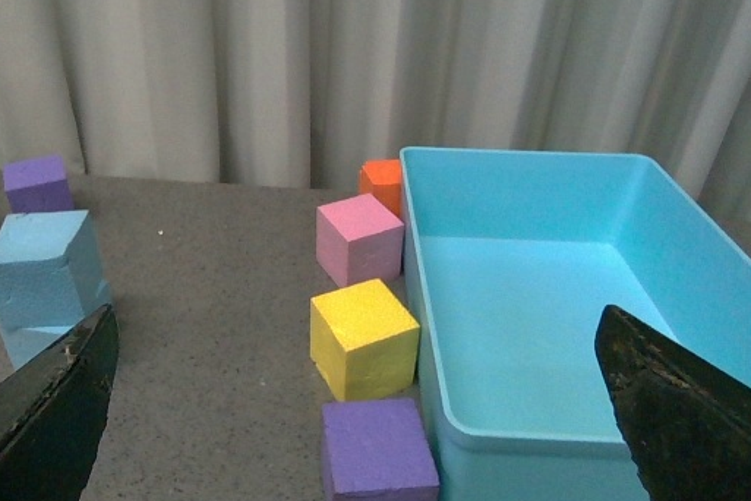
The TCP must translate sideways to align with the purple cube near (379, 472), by 0.036 metres right.
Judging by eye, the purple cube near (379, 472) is 0.314 metres from the camera.
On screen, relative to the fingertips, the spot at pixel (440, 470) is lower.
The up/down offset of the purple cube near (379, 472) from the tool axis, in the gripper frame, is 0.220 metres down.
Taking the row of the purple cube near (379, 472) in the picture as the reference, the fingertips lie above it.
